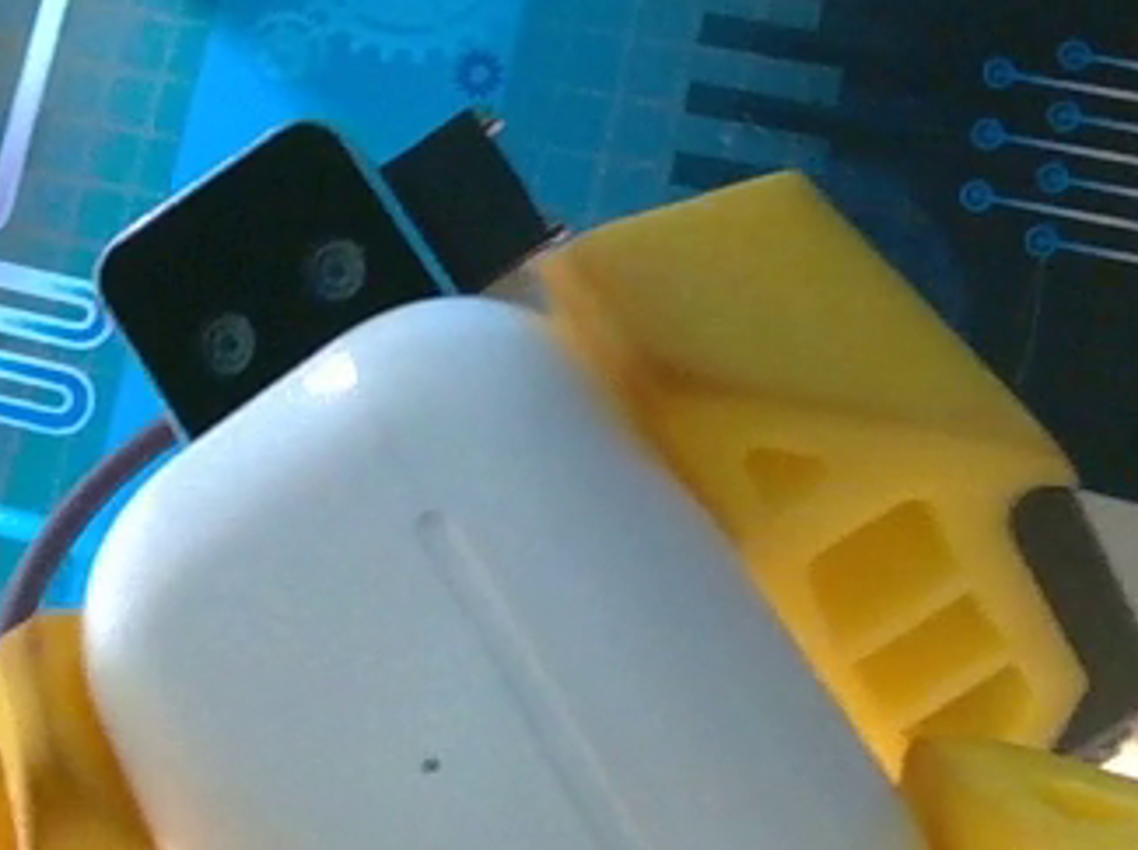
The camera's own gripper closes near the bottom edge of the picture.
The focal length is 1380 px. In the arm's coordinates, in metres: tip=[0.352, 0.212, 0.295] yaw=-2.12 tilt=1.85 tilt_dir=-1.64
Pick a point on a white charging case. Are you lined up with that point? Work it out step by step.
White charging case: pixel (530, 837)
Spot straight below the gripper: (449, 809)
Gap right in the image: about -0.004 m
Gap up in the image: about -0.016 m
Image right, in the arm's axes = (cos(yaw), sin(yaw)) = (cos(-2.12), sin(-2.12)) = (-0.522, -0.853)
Image up, in the arm's axes = (-sin(yaw), cos(yaw)) = (0.853, -0.522)
Move = gap right * image right + gap up * image up = -0.004 * (-0.522, -0.853) + (-0.016) * (0.853, -0.522) = (-0.012, 0.012) m
New position = tip + move = (0.352, 0.212) + (-0.012, 0.012) = (0.340, 0.224) m
Length of the move = sqrt((-0.012)^2 + 0.012^2) = 0.017 m
Lined up (within 0.02 m)? 0.017 < 0.02, so yes
